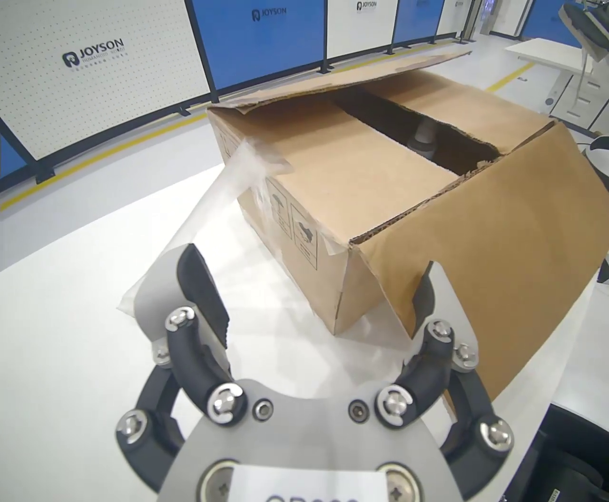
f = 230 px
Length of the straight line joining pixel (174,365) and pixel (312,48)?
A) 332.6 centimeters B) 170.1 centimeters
A
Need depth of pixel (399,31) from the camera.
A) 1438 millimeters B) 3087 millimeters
B
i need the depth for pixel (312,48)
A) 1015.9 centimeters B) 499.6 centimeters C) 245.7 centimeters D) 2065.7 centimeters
C
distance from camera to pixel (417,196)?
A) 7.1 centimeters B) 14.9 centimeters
B
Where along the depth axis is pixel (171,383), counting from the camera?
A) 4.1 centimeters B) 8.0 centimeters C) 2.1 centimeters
B
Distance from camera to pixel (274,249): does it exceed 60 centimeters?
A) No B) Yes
A
